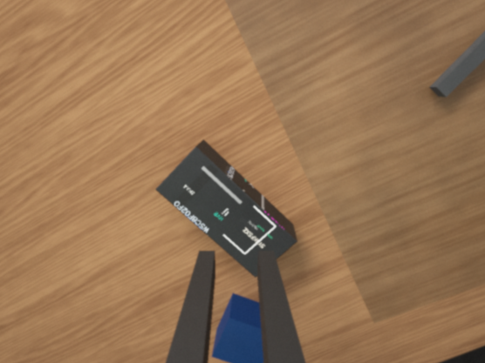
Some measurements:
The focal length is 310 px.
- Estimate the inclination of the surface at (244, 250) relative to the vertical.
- 90 deg.
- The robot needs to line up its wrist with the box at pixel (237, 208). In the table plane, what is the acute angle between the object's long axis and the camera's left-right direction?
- 44 deg.
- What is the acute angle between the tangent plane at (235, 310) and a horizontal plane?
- 90 deg.
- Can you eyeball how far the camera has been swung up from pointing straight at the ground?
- 17 deg.
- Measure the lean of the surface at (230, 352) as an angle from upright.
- 90 deg.
